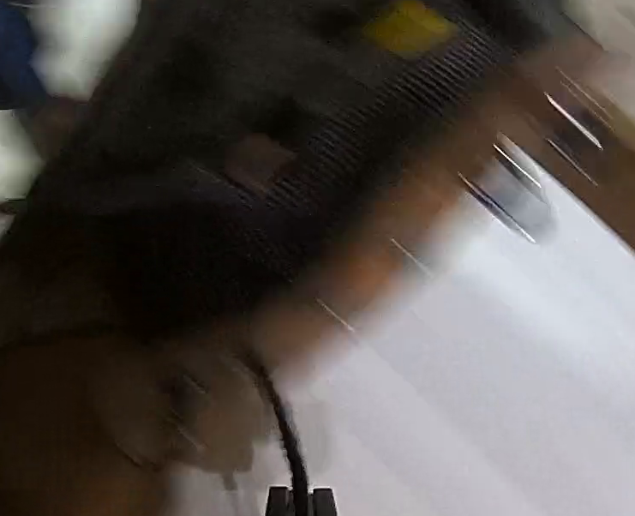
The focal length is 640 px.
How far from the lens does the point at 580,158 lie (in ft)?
4.726

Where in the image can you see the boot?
(88,411)

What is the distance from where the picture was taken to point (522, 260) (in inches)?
12.33

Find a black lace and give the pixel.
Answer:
(290,427)

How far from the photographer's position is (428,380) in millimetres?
257

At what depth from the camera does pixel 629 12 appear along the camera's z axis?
4.353 ft

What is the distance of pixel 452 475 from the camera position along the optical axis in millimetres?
234

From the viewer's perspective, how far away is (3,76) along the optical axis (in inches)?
5.71

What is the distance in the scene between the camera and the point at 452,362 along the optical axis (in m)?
0.264

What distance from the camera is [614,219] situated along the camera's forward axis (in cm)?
135.2
